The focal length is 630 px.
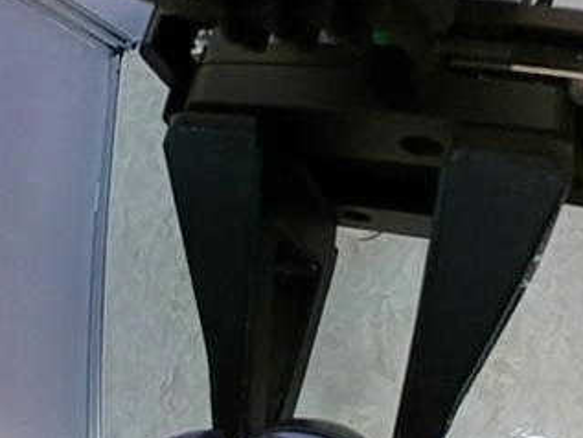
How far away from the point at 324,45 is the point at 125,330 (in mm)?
682

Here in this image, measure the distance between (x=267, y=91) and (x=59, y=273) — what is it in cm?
73.3

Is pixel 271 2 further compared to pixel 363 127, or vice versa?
pixel 363 127

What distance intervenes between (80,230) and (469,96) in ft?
2.588

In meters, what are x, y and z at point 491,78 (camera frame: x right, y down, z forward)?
(0.034, -0.025, 0.103)

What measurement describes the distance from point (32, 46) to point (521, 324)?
0.738 meters

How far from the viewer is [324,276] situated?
0.504ft

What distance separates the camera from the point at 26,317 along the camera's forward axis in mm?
709

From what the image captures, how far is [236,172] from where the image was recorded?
0.362 ft

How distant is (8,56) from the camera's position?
31.01 inches

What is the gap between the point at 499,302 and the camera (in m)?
0.098

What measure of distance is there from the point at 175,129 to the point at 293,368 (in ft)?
0.200

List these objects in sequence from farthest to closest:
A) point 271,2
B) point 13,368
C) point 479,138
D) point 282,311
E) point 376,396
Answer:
point 13,368 > point 376,396 > point 282,311 > point 479,138 > point 271,2

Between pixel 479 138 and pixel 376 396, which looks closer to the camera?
pixel 479 138

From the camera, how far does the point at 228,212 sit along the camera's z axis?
0.112 m

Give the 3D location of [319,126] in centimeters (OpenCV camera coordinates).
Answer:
(0.5, -1.7, 11.1)

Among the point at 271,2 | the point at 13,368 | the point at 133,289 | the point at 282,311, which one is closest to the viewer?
the point at 271,2

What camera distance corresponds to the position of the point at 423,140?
10.9 centimetres

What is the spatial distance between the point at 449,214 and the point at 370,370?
1.535 feet

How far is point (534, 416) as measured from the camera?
452mm

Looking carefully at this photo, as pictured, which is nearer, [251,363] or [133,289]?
[251,363]

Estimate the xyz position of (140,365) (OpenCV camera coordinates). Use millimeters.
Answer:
(-177, 170, 706)

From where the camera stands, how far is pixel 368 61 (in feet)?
0.349
